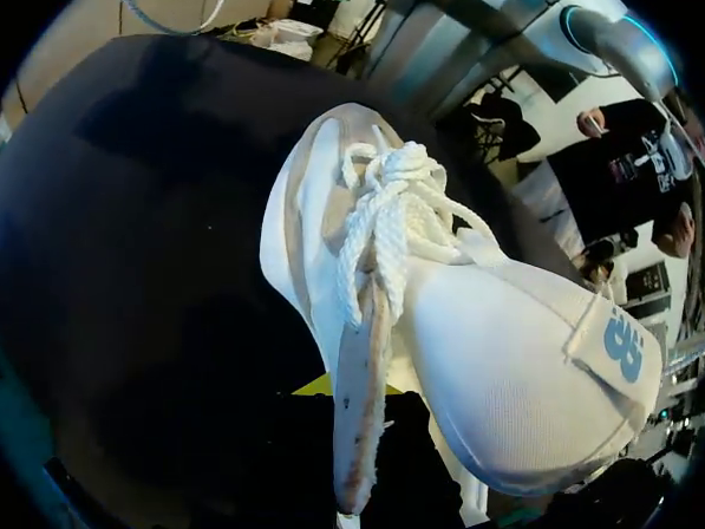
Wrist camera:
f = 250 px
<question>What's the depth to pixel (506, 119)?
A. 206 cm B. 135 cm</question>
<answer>B</answer>
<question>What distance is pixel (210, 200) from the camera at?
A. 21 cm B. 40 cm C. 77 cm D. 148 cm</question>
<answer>A</answer>
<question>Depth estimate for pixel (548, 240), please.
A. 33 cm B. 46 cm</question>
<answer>B</answer>
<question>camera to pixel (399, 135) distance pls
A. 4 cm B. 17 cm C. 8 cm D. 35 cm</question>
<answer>D</answer>
